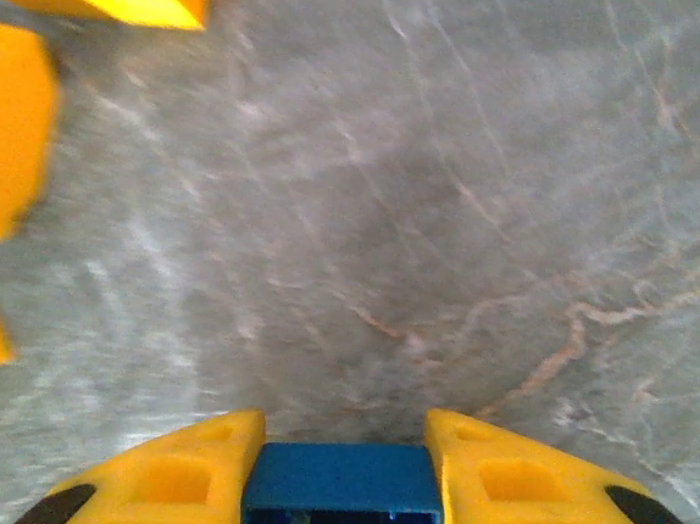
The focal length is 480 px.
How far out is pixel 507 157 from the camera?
9.5 cm

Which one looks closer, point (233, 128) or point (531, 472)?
point (531, 472)

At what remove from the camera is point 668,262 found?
0.310ft

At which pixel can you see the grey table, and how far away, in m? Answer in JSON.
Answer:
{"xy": [440, 210], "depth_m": 0.097}

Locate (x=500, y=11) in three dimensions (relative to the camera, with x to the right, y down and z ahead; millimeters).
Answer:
(29, -49, 92)

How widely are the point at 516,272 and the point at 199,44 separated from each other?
80 millimetres

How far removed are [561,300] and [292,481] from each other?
0.205 feet

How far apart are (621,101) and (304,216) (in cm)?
6.7

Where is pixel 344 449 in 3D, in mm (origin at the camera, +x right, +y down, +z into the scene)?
(-1, 35, 89)

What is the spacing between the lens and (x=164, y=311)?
0.103 metres

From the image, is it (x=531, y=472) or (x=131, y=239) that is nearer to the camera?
(x=531, y=472)

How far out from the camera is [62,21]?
9.8 cm

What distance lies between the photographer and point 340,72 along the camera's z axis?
0.313ft

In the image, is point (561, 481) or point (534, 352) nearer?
point (561, 481)

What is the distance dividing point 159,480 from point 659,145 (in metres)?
0.107

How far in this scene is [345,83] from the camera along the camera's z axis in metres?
0.096

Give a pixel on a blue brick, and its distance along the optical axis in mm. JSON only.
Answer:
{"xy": [343, 503], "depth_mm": 75}

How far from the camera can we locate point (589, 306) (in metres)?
0.096

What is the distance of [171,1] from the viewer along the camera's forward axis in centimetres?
8.6
